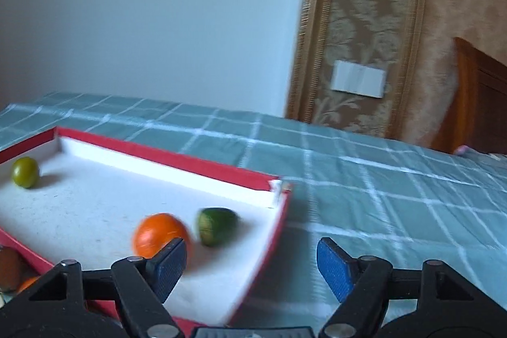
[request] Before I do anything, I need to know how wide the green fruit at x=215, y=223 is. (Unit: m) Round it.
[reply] 0.03 m
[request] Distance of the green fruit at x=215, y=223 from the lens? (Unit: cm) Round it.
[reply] 24 cm
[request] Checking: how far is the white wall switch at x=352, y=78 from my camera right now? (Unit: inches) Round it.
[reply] 33 in
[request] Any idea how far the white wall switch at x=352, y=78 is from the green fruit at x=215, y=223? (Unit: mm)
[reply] 751 mm
